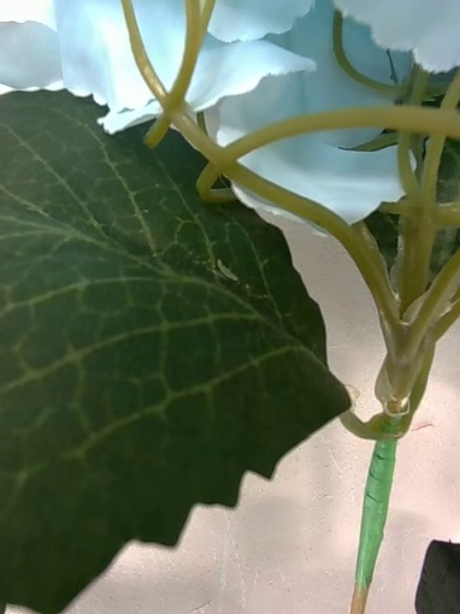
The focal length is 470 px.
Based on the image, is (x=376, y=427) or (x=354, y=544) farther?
(x=354, y=544)

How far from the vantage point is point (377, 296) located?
0.219 ft

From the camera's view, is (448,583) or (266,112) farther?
(448,583)

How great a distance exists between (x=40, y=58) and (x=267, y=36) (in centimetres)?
3.9

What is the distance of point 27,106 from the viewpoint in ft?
0.256

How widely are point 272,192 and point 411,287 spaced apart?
0.025m

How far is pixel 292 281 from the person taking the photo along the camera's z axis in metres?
0.071

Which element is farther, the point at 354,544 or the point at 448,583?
the point at 354,544

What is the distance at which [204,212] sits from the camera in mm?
67

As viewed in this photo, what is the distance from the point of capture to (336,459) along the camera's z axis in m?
0.126

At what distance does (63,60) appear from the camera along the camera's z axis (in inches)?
3.01

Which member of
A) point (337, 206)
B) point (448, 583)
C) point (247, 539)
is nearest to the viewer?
point (337, 206)

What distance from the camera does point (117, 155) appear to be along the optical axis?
6.9cm

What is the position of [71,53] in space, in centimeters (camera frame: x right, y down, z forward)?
(-2.5, -4.0, 7.5)

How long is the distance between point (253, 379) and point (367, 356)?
8.0 cm

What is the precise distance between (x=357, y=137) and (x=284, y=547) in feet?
0.354

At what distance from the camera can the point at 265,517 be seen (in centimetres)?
12.8

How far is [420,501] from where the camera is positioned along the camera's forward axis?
13.2cm

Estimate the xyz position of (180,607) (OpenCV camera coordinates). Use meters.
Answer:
(-0.014, 0.087, 0.131)

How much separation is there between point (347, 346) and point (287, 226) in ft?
0.111

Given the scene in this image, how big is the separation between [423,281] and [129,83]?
0.052m

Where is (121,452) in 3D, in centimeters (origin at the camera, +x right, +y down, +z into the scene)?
(-0.8, 1.1, 3.5)

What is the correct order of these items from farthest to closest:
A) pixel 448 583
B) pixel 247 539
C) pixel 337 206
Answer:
pixel 247 539 > pixel 448 583 > pixel 337 206
